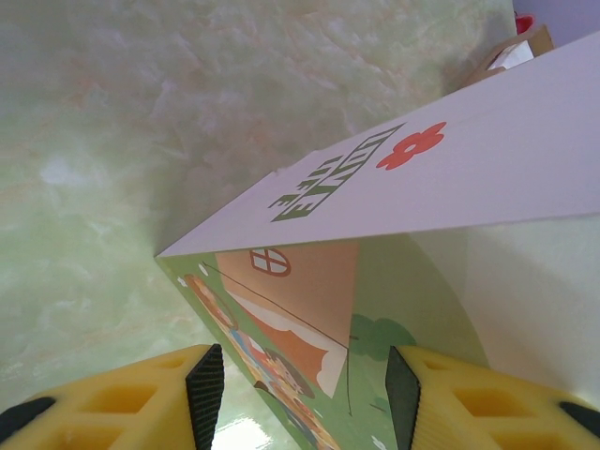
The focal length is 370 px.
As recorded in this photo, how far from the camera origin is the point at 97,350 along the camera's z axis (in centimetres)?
20.4

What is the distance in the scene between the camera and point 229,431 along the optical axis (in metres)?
0.243

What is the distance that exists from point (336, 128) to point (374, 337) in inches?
9.82

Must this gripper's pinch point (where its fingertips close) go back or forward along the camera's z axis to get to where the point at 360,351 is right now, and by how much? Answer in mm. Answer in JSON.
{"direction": "forward", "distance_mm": 19}

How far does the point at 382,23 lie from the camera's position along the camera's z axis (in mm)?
376

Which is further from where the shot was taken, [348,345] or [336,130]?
[336,130]

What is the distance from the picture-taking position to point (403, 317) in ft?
0.298

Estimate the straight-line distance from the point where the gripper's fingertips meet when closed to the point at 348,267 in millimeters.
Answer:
22

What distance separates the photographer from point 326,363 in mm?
139

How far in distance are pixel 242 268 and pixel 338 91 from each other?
0.238 meters

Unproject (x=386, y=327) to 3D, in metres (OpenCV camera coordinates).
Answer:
(0.023, 0.027, 0.098)

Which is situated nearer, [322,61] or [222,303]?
[222,303]

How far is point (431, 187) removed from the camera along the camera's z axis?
9.2cm

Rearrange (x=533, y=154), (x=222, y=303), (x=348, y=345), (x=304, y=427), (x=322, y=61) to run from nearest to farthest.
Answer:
(x=533, y=154)
(x=348, y=345)
(x=222, y=303)
(x=304, y=427)
(x=322, y=61)

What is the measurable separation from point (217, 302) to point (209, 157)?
10.6 centimetres

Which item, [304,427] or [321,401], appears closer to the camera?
[321,401]

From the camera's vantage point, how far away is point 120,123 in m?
0.221

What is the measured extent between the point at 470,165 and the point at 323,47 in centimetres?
27.5

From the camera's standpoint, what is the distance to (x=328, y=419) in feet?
0.600

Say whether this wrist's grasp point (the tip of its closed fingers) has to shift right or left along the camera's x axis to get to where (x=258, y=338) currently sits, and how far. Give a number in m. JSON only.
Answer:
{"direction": "left", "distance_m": 0.022}

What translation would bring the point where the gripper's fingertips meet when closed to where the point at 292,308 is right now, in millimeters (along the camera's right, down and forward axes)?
(-4, 1, 39)

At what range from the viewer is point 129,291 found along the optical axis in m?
0.216

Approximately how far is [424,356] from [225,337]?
0.572ft

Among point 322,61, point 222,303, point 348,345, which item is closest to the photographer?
point 348,345

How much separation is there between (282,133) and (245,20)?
3.53 inches

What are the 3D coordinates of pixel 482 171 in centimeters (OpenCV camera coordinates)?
(4.2, -1.2, 8.4)

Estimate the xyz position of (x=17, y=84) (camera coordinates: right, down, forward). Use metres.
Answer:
(-0.150, -0.074, 0.193)
